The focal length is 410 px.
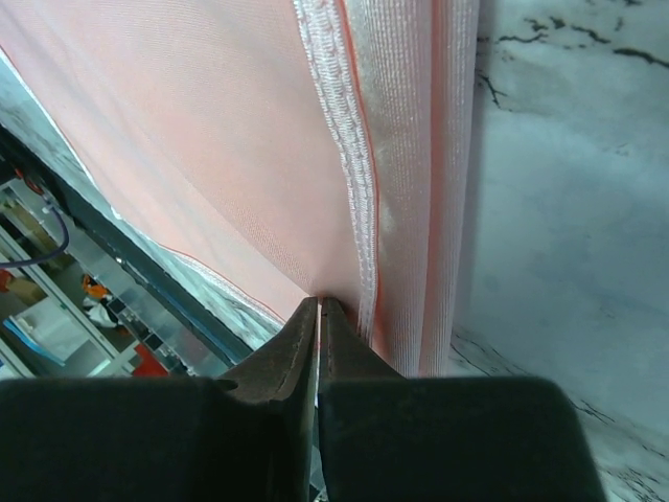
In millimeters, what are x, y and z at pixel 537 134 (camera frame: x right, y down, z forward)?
(30, -18, 62)

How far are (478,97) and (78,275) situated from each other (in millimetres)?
2644

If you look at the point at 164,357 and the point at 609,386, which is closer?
the point at 609,386

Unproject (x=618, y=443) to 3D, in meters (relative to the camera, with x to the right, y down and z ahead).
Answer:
(0.068, 0.046, 0.098)

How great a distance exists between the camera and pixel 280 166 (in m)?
0.11

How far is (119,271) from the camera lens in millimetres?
541

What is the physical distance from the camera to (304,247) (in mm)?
134

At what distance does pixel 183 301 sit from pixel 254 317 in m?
0.17

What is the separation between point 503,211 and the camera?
75 mm

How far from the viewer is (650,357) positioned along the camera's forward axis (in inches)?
2.96

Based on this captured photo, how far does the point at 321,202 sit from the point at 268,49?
0.04m

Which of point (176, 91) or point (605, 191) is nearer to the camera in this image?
point (605, 191)

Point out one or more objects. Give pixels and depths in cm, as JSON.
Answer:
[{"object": "cloth", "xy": [210, 137], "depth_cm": 12.8}]

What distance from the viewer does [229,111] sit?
0.11 m

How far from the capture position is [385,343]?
0.12m

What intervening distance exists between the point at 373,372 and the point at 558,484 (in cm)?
5.4

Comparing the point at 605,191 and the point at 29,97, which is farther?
the point at 29,97

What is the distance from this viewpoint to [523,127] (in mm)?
62
